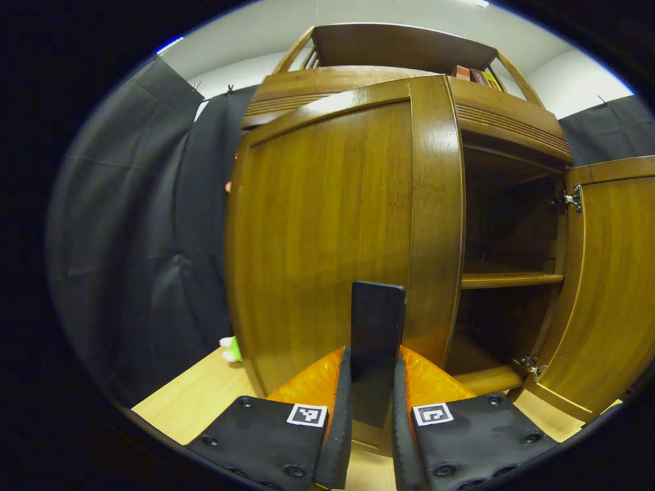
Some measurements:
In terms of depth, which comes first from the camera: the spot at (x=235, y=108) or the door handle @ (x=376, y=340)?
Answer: The door handle @ (x=376, y=340)
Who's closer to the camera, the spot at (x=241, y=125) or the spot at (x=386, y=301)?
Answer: The spot at (x=386, y=301)
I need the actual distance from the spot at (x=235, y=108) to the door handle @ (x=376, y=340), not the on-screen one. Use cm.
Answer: 121.1 centimetres
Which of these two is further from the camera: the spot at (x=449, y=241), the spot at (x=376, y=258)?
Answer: The spot at (x=376, y=258)
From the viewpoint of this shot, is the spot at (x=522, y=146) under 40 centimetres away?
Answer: Yes
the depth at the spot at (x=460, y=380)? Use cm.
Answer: 32.4 centimetres
